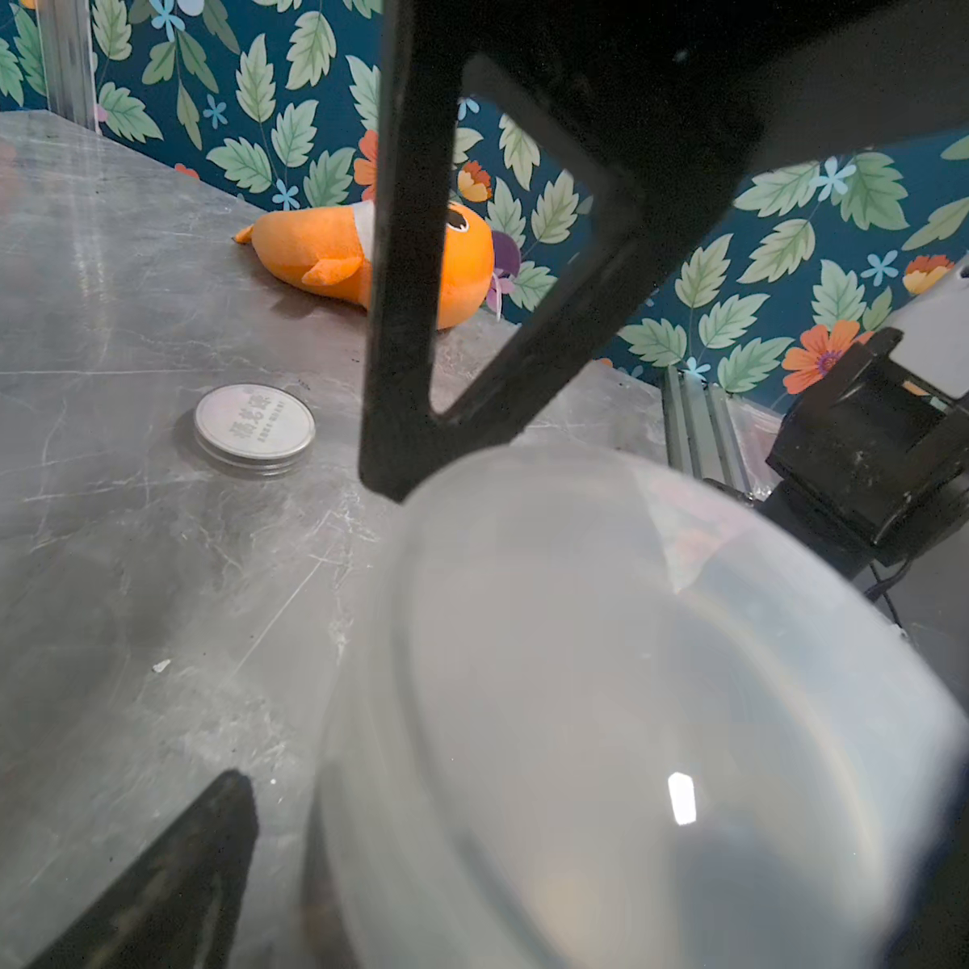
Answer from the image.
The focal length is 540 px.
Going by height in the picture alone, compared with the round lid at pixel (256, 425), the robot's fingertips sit lower.
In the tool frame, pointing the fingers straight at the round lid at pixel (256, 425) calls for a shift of 123 millimetres left and 23 millimetres down.
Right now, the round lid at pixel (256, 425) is 263 millimetres from the gripper tips.
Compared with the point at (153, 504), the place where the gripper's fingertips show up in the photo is lower.
